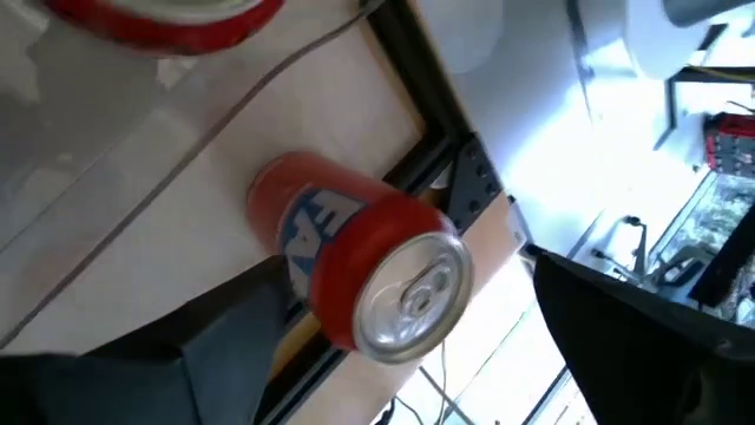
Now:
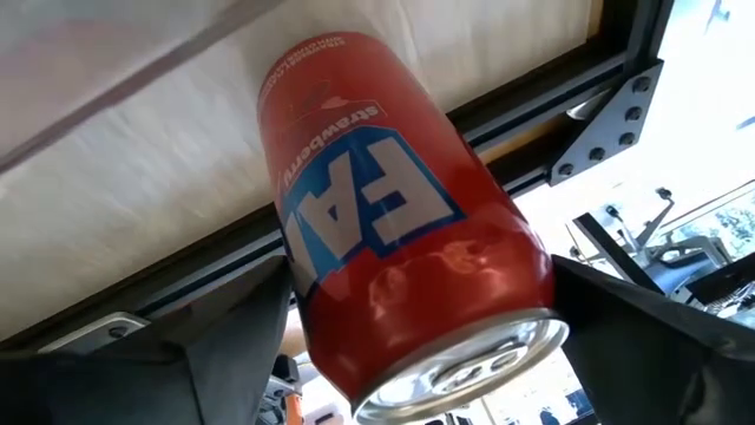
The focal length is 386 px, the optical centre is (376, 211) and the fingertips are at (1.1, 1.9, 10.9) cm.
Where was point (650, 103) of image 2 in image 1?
[488, 160]
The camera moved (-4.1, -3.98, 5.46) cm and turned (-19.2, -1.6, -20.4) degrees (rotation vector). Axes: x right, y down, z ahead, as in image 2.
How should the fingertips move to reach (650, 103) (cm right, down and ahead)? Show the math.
In image 1: (488, 160)
Lens distortion: small
Without the rotation = (488, 160) rotated by (19.2, 1.6, 20.4) degrees = (546, 70)
Parallax in x = 546 - 650 = -104 px
Pixels from centre = 546 - 376 = 170 px
Depth = (focal length * move right - pixels from centre * move ahead) / parallax = (386 * (-4.1) - 170 * 5.46) / (-104) = (-1582.6 - 928.2) / (-104) = -2510.8 / (-104) = 24.1 cm
Right of the camera ~ 17.4 cm
Down from the camera ~ -6.8 cm
Offset = (right, down, depth) - fingertips = (17.4, -6.8, 24.1) - (1.1, 1.9, 10.9) = (16.3, -8.7, 13.2) cm
Is that point where the fingertips would close? no
